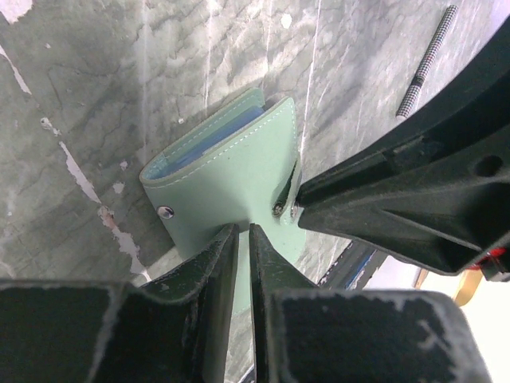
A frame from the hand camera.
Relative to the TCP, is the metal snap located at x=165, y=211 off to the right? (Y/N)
N.

